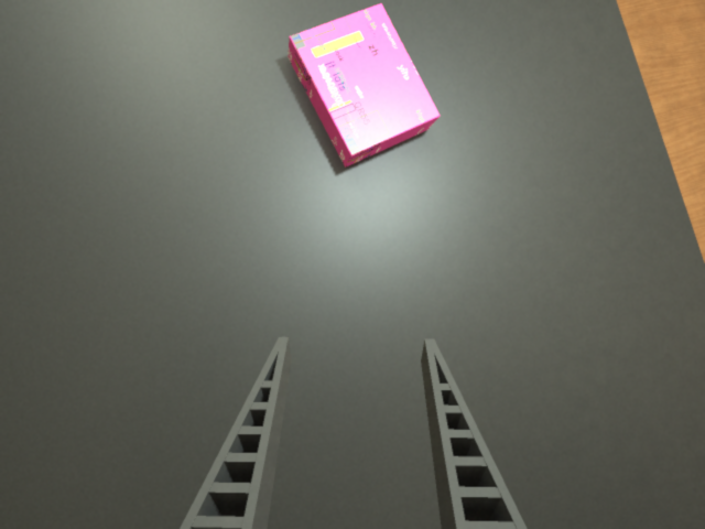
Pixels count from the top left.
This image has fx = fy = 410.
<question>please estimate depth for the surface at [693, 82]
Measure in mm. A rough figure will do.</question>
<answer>Roughly 1306 mm.</answer>
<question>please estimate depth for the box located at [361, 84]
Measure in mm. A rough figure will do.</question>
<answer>Roughly 347 mm.</answer>
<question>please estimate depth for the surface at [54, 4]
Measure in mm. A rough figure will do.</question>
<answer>Roughly 332 mm.</answer>
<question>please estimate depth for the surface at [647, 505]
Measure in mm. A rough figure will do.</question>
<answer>Roughly 393 mm.</answer>
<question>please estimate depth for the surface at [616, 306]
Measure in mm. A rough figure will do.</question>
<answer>Roughly 410 mm.</answer>
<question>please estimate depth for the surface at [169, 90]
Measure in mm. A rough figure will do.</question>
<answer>Roughly 343 mm.</answer>
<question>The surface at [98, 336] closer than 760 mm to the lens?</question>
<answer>Yes.</answer>
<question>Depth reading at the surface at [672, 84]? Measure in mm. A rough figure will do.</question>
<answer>Roughly 1287 mm.</answer>
